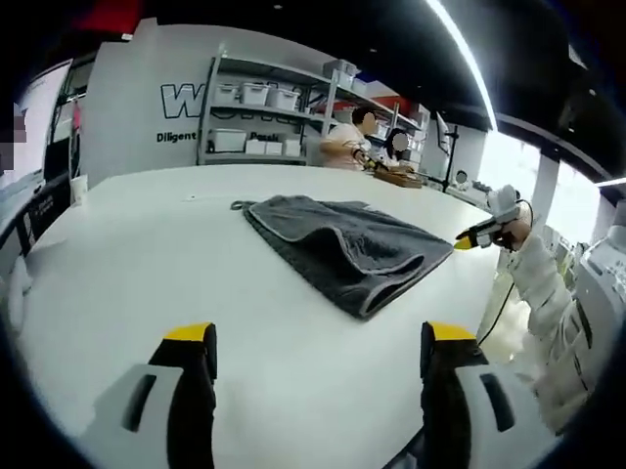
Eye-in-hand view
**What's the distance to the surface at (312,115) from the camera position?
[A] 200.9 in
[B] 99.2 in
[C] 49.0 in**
B

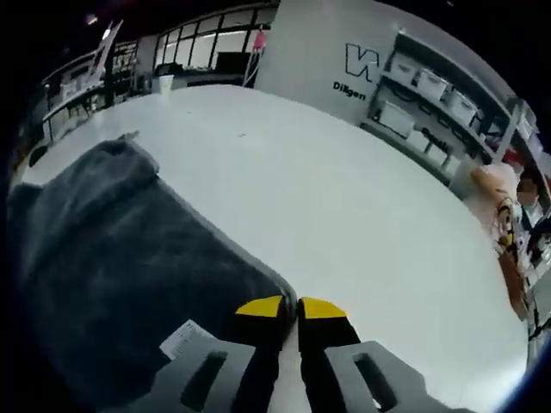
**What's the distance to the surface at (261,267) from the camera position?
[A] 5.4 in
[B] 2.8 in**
A

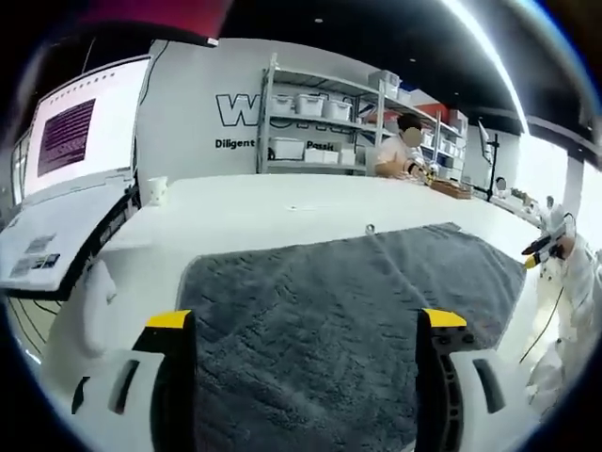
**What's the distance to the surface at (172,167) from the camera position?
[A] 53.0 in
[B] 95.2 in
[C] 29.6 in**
B

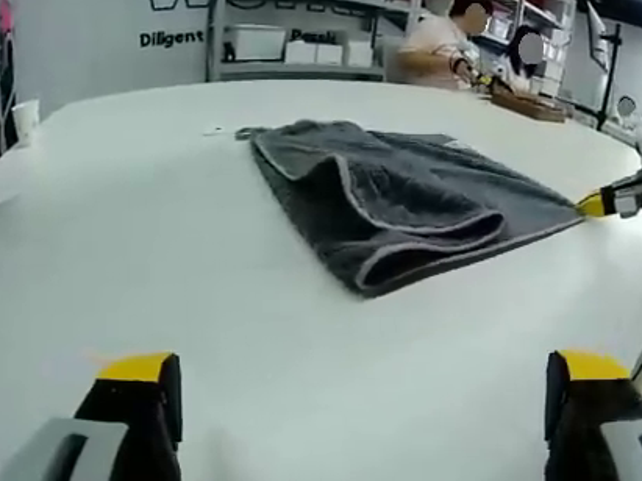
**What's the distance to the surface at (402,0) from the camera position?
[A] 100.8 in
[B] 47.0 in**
A

